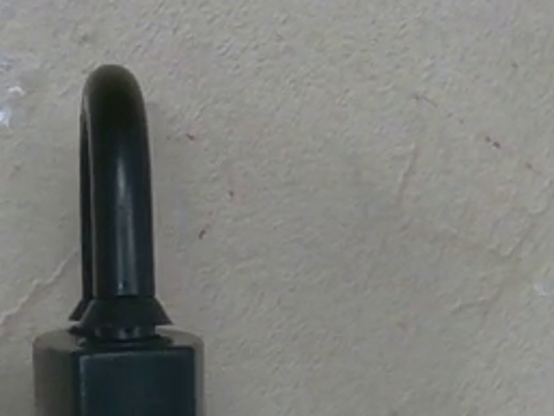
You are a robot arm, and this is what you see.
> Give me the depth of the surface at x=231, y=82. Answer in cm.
17.5
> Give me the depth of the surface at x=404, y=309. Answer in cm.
18.4
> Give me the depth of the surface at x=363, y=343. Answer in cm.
18.2
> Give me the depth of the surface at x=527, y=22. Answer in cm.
19.0
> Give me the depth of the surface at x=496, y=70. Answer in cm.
18.8
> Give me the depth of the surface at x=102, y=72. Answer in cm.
13.8
